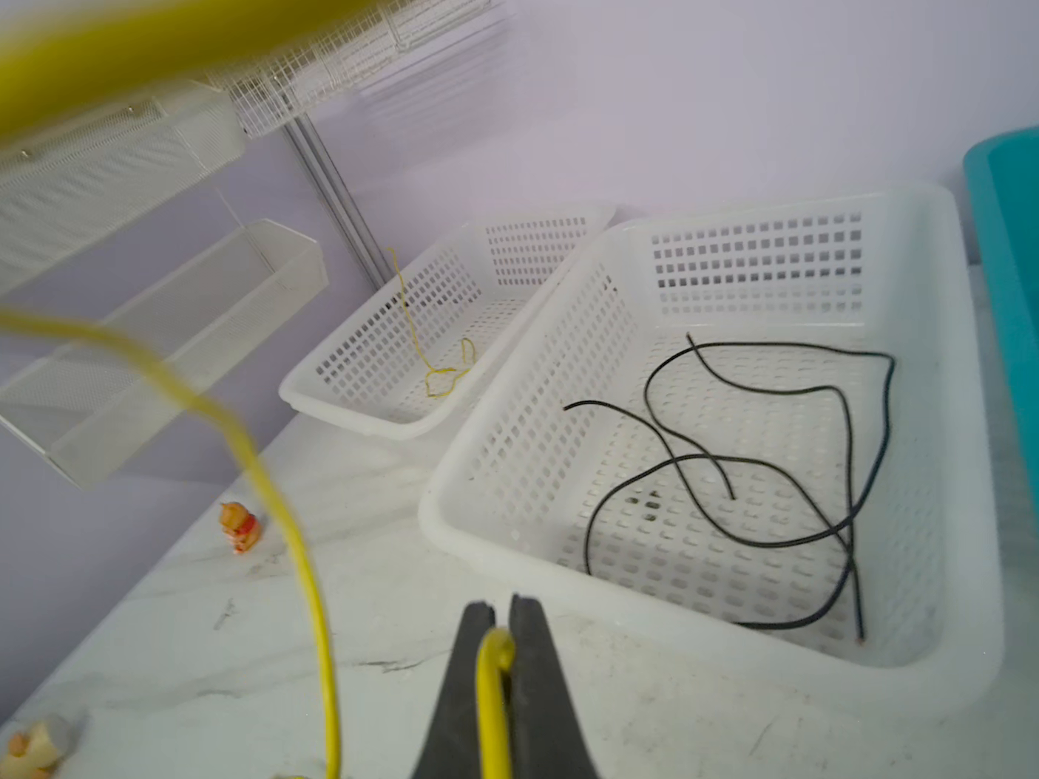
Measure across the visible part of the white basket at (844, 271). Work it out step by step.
Real size ≈ 27.0 cm
Edges: (421, 503), (986, 443)
Size in pixels = sqrt((986 - 421)^2 + (503 - 443)^2) = 568 px
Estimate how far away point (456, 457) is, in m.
0.33
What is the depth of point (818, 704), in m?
0.24
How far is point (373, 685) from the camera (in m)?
0.35
